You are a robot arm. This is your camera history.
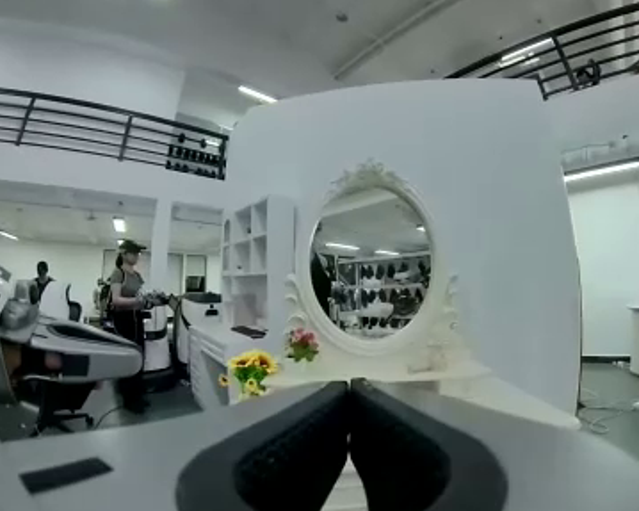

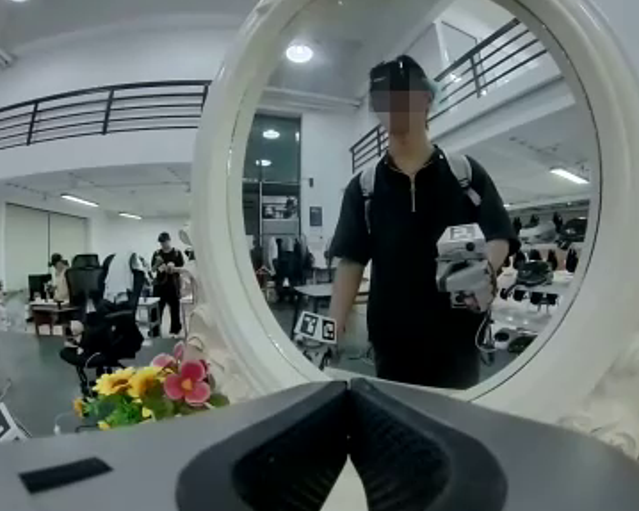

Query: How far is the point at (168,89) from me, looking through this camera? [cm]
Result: 338.8
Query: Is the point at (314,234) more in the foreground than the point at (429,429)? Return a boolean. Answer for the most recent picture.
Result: false
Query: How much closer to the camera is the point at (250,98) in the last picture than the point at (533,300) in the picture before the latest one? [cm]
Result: 42.6
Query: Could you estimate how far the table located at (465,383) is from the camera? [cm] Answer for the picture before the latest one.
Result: 73.7
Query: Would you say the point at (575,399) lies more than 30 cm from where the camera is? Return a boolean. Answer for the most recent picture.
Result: false
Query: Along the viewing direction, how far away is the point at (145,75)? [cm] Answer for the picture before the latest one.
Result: 350.9
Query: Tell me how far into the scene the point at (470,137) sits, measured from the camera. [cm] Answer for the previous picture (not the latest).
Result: 95.6
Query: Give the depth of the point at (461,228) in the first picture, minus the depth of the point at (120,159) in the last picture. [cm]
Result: -244.8
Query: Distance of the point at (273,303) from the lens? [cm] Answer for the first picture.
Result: 205.7
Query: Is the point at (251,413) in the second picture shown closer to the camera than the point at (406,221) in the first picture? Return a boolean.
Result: true
